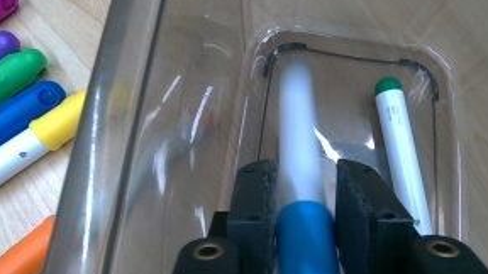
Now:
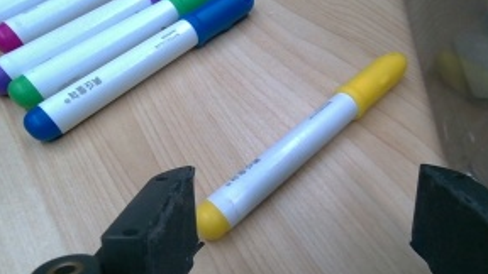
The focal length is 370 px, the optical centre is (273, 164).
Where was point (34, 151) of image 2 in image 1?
out of view
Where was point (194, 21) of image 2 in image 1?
out of view
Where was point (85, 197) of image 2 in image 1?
out of view
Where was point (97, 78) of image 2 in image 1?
out of view
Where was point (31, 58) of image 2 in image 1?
out of view
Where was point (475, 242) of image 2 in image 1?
on the gripper
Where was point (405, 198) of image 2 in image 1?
out of view
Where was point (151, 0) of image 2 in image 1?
out of view
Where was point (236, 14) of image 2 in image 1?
[33, 112]
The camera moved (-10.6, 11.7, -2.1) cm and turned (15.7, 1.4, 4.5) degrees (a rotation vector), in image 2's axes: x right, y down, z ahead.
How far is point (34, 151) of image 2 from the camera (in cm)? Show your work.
Same point in image 1: out of view, so can't triangulate
Depth by eye ≈ 15.9 cm
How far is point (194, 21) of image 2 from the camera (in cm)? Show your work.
Same point in image 1: out of view, so can't triangulate
Depth by eye ≈ 18.8 cm
